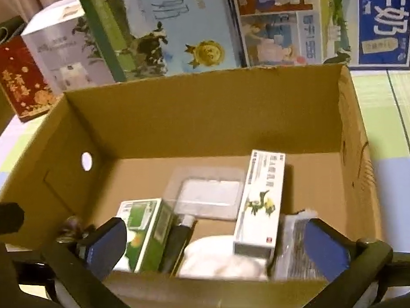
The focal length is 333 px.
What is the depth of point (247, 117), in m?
0.363
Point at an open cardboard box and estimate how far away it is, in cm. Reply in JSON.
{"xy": [203, 112], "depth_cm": 36.6}
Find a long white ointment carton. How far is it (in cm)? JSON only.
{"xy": [260, 204], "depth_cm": 31.3}
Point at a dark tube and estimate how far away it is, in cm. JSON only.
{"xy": [176, 246], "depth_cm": 33.6}
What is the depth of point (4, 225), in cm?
15.2
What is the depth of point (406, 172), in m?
0.339
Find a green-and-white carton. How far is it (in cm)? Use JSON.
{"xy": [147, 228], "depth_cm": 32.3}
